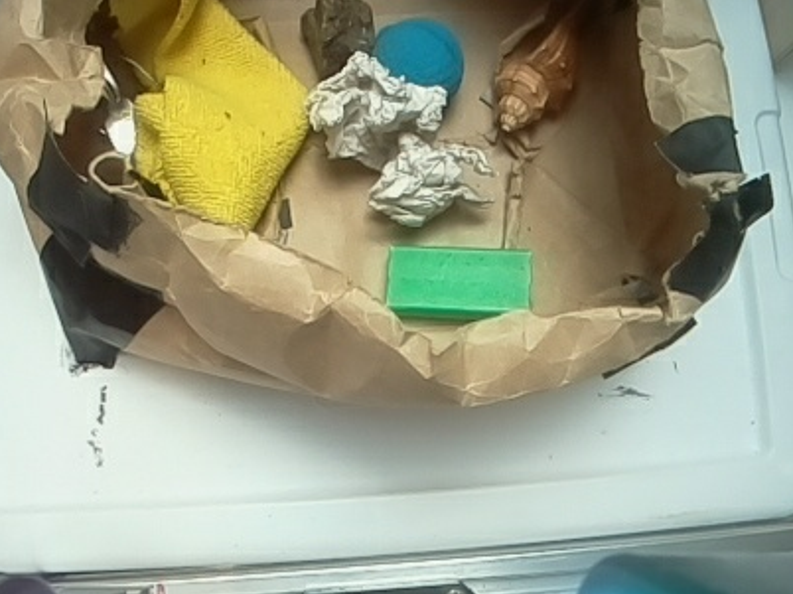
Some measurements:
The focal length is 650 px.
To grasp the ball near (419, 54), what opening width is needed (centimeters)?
3.8
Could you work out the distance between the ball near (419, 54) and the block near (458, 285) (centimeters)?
9.5
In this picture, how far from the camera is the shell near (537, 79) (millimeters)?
267
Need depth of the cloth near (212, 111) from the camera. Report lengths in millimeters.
261
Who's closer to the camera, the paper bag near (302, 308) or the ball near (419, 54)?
paper bag
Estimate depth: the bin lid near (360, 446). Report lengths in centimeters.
29.0
